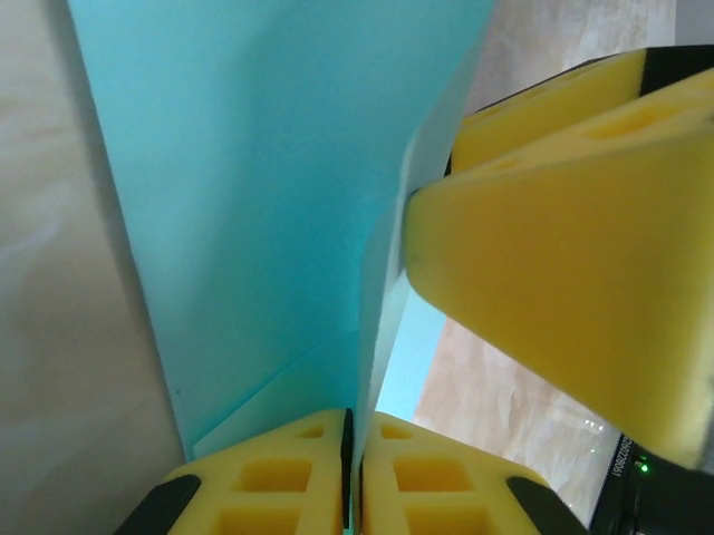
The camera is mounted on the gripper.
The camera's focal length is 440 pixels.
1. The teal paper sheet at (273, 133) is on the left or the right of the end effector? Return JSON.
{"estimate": "left"}
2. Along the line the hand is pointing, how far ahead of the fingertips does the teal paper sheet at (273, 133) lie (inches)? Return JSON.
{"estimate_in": 0.5}
